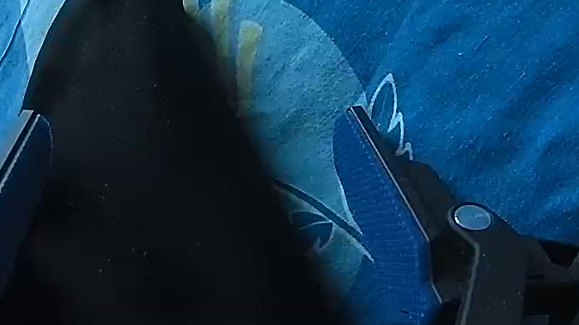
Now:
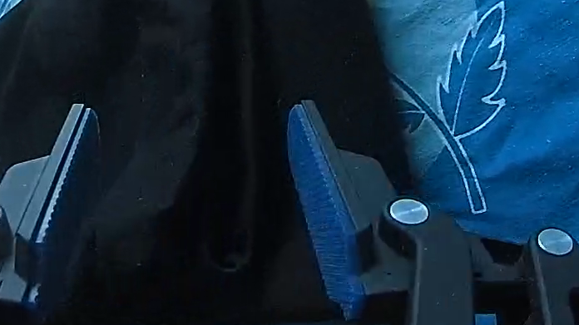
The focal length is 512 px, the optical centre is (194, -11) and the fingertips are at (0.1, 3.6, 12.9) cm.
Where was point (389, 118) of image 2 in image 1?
[294, 236]
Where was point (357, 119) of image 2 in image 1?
[263, 243]
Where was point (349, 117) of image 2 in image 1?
[254, 243]
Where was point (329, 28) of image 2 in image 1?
[198, 154]
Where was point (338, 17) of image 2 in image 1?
[213, 136]
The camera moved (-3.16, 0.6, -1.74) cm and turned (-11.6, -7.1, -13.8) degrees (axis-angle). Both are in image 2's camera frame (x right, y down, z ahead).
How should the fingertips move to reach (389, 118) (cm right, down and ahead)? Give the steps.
In image 1: (294, 236)
Lens distortion: too large to triangulate
Depth: about 13.6 cm
Right of the camera: about 5.6 cm
Down from the camera: about 3.7 cm
From the fingertips = (right, down, depth) - fingertips = (5.6, 3.7, 13.6) - (0.1, 3.6, 12.9) = (5.5, 0.1, 0.7) cm
Would the fingertips close on that exact spot? no
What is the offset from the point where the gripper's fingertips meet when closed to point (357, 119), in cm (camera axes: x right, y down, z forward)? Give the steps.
In image 1: (263, 243)
Lens distortion: too large to triangulate
Depth: about 13.9 cm
Right of the camera: about 4.7 cm
Down from the camera: about 3.7 cm
From the fingertips = (right, down, depth) - fingertips = (4.7, 3.7, 13.9) - (0.1, 3.6, 12.9) = (4.6, 0.1, 1.0) cm
Would the fingertips close on that exact spot? maybe
